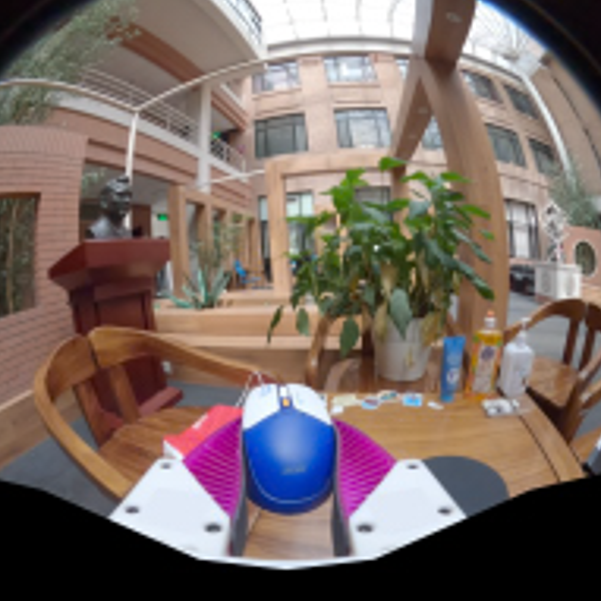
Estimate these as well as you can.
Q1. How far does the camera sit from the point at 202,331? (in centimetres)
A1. 240 cm

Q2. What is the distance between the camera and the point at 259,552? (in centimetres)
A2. 23 cm

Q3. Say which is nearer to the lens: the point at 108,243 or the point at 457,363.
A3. the point at 457,363

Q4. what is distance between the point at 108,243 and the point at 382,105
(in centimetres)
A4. 807 cm

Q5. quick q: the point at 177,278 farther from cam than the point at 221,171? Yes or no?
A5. no

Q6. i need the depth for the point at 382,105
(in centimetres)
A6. 612 cm

